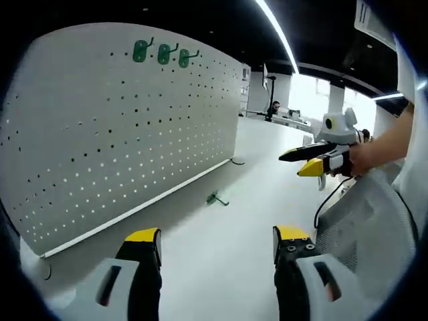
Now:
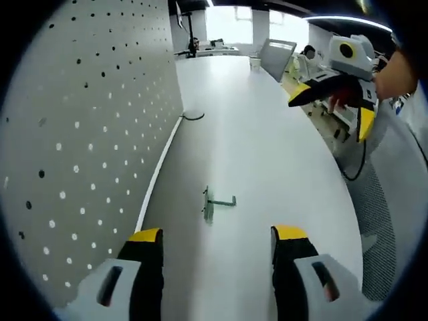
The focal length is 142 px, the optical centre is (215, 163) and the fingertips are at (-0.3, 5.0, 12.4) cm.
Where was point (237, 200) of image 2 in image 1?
[230, 204]
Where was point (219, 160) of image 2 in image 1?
[235, 185]
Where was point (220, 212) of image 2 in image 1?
[217, 204]
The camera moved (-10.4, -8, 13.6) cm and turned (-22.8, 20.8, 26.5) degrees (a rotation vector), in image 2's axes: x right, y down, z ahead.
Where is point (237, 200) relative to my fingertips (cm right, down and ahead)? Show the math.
Same point in image 1: (230, 204)
Lens distortion: small
Corrected for the turn = (230, 204) rotated by (22.8, -20.8, -26.5) degrees = (183, 149)
Disparity in x = 183 - 237 = -54 px
Pixels from centre = 183 - 215 = -32 px
Depth = (focal length * move right - pixels from centre * move ahead) / disparity = (142 * (-10.4) - (-32) * 13.6) / (-54) = (-1476.8 - (-435.2)) / (-54) = -1041.6 / (-54) = 19.3 cm
Right of the camera ≈ 3.1 cm
Down from the camera ≈ 5.2 cm
From the fingertips = (right, down, depth) - fingertips = (3.1, 5.2, 19.3) - (-0.3, 5.0, 12.4) = (3.4, 0.2, 6.9) cm
Would the fingertips close on that exact spot? no
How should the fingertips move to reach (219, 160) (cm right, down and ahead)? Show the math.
Same point in image 1: (235, 185)
Lens distortion: small
Corrected for the turn = (235, 185) rotated by (22.8, -20.8, -26.5) degrees = (178, 130)
Disparity in x = 178 - 219 = -41 px
Pixels from centre = 178 - 215 = -37 px
Depth = (focal length * move right - pixels from centre * move ahead) / disparity = (142 * (-10.4) - (-37) * 13.6) / (-41) = (-1476.8 - (-503.2)) / (-41) = -973.6 / (-41) = 23.7 cm
Right of the camera = (x - centre x) * depth / focal length = (219 - 215) * 23.7 / 142 = 0.7 cm
Down from the camera = (y - centre y) * depth / focal length = (160 - 163) * 23.7 / 142 = -0.5 cm
From the fingertips = (right, down, depth) - fingertips = (0.7, -0.5, 23.7) - (-0.3, 5.0, 12.4) = (1.0, -5.5, 11.3) cm
Would the fingertips close on that exact spot? no
